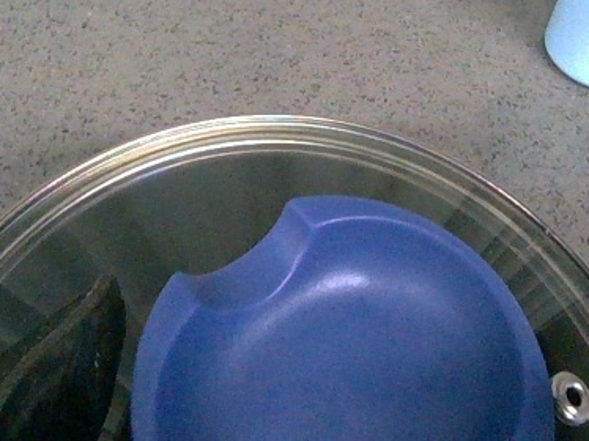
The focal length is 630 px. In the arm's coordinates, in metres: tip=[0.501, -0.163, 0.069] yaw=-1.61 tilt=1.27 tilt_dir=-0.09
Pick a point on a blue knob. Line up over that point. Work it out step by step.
Blue knob: pixel (336, 372)
Going straight down, the gripper lands at: (367, 302)
Error right in the image ≈ -0.005 m
Error up in the image ≈ -0.012 m
Image right, in the arm's axes = (cos(yaw), sin(yaw)) = (cos(-1.61), sin(-1.61)) = (-0.039, -0.999)
Image up, in the arm's axes = (-sin(yaw), cos(yaw)) = (0.999, -0.039)
Move = error right × image right + error up × image up = -0.005 × (-0.039, -0.999) + (-0.012) × (0.999, -0.039) = (-0.012, 0.005) m
Goal = tip + move = (0.501, -0.163) + (-0.012, 0.005) = (0.489, -0.158) m
Length of the move = √((-0.012)² + 0.005²) = 0.013 m
Lined up before the move (within 0.02 m)? 0.013 < 0.02, so yes
